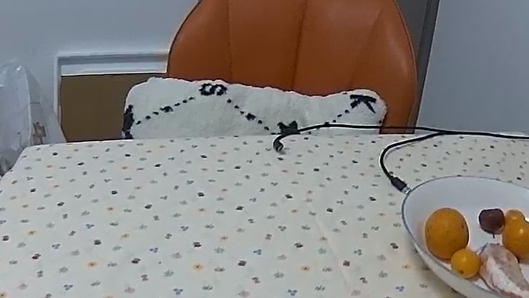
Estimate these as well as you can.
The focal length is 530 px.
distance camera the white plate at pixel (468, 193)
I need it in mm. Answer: 518mm.
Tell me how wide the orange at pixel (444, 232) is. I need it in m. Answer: 0.04m.
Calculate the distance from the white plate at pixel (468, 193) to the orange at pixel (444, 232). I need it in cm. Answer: 10cm.
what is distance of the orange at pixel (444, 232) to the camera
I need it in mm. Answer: 434mm.
